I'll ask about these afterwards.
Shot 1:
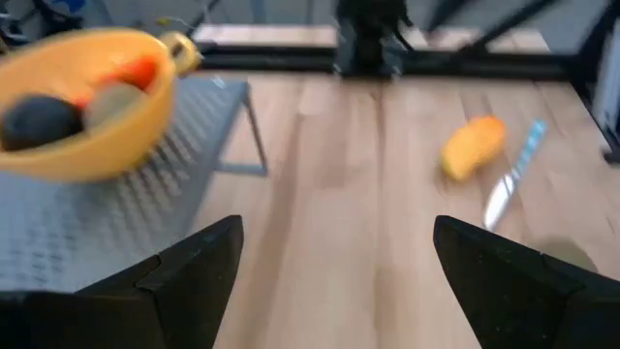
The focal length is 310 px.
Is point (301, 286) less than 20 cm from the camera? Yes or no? No.
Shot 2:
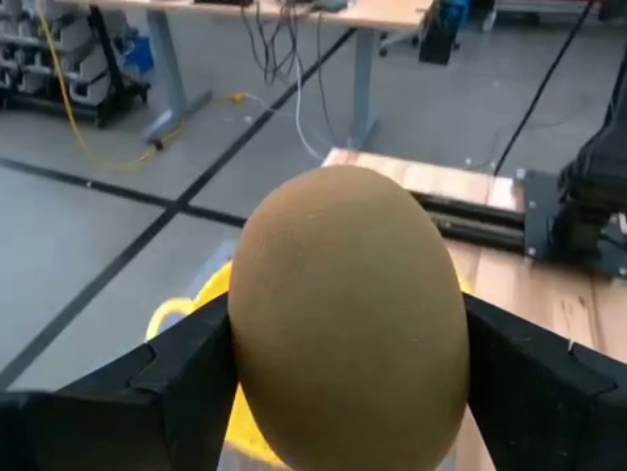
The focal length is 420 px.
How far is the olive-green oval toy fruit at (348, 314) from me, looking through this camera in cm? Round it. 7 cm.
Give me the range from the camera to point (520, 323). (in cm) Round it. 8 cm.
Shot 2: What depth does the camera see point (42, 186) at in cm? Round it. 228 cm.
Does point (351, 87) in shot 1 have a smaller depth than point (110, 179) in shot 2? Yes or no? Yes.
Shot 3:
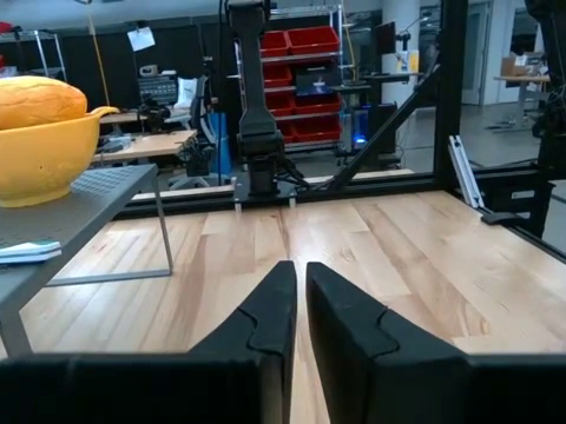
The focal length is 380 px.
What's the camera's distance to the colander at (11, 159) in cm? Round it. 30 cm.
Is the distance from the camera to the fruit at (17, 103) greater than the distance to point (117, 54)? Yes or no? No.
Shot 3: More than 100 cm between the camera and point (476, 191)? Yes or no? No.
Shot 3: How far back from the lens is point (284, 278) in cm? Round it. 9 cm.
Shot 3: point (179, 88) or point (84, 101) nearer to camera Point (84, 101).
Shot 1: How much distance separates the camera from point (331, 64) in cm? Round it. 60 cm.
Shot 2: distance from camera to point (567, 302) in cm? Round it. 53 cm.
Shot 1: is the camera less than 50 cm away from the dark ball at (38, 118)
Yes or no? Yes.
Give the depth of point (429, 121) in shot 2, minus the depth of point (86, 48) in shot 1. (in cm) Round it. 240 cm.
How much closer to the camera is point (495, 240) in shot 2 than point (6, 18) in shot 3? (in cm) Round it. 375 cm.
